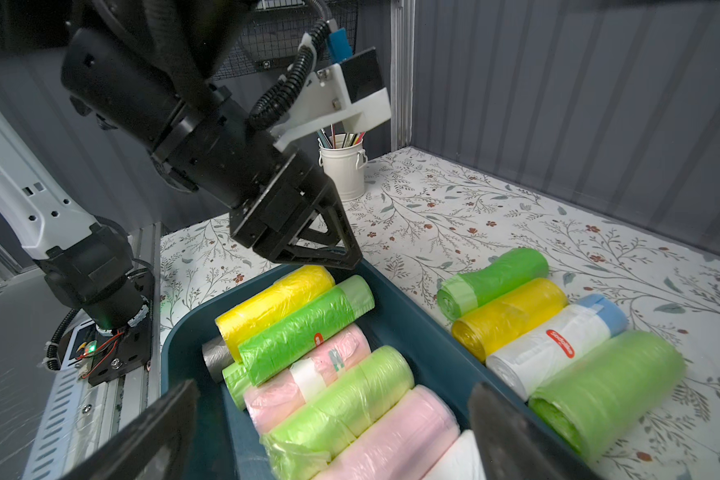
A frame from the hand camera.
If you slide a card upward over the picture from the bottom, which of the green roll at (591,401) or the yellow roll at (490,326) disappears sooner?
The green roll
Pulling the yellow roll at (490,326) to centre it in the picture: is the leading edge its right or left side?
Left
If the camera were level and pointing due south, would the yellow roll at (490,326) be toward the east or west?
West
